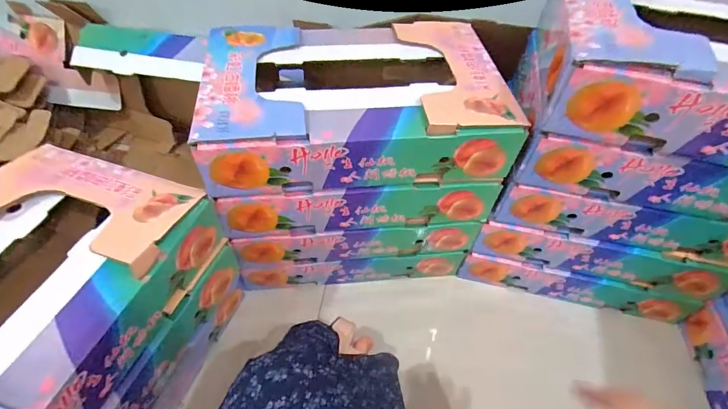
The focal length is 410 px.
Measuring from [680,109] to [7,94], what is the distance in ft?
3.717

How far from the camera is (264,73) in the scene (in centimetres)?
65.7

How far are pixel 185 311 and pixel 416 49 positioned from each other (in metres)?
0.477

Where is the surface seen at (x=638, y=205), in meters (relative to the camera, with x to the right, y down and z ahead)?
(0.373, 0.002, 0.551)

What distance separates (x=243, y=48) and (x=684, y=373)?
86.8 centimetres

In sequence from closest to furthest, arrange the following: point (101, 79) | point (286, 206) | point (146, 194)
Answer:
point (146, 194) → point (286, 206) → point (101, 79)

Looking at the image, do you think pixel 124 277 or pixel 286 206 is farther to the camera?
pixel 286 206

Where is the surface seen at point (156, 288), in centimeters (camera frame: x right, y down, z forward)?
(-23.2, 9.4, 45.5)

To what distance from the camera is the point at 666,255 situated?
0.620 m

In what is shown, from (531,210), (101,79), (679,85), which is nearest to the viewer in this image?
(679,85)

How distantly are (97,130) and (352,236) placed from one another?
0.728 metres

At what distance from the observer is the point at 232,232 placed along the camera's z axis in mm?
584

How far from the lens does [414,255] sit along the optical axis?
71.0cm

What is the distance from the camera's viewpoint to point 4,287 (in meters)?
0.511

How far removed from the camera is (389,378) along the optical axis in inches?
20.25

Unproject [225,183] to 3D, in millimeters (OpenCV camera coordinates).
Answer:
(-169, -25, 496)

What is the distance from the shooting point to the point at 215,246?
0.556 metres

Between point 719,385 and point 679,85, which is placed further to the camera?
point 719,385

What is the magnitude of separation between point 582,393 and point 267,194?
404mm

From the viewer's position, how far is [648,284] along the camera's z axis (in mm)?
683

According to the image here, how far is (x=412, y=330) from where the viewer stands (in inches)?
27.52

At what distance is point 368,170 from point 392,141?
0.176 feet

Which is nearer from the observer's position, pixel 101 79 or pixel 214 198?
pixel 214 198
